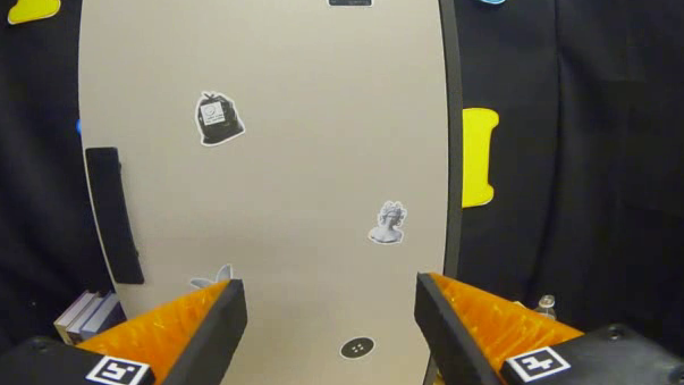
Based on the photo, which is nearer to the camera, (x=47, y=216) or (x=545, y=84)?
(x=47, y=216)

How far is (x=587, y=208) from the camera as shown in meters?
1.035

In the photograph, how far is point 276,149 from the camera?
31.1 centimetres

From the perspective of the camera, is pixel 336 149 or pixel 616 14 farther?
pixel 616 14

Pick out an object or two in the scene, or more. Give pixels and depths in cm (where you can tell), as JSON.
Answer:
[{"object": "door", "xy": [284, 77], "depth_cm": 29.7}, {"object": "black booth wall", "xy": [669, 133]}, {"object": "shoe cabinet", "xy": [272, 133], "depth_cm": 30.7}, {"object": "dark vertical handle", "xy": [116, 215]}]

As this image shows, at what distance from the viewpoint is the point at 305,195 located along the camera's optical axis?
33.0cm

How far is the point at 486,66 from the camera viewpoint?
97.1cm

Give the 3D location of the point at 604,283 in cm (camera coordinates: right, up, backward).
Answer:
(82.9, -38.3, -94.9)

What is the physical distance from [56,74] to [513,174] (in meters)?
1.305

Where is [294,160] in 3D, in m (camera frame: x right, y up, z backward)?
(-0.041, 0.031, -0.318)

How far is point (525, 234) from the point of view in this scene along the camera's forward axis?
1153 millimetres

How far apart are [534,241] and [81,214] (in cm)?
135.7

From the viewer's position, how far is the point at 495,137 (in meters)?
1.039

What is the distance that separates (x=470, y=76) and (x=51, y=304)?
137.4 cm

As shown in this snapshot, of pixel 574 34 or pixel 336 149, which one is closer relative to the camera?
pixel 336 149

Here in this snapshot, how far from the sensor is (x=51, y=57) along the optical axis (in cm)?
62.0

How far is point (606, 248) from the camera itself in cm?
95.1

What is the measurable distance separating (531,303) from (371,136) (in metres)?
1.276
